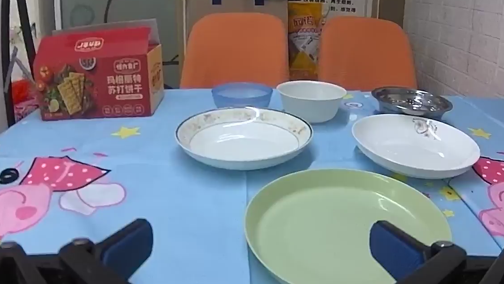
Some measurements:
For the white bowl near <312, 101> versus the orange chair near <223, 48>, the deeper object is the orange chair.
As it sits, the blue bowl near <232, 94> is 1.6 inches tall.
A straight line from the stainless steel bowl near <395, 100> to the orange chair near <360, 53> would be 23.3 inches long.
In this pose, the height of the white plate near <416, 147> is 1.1 inches.
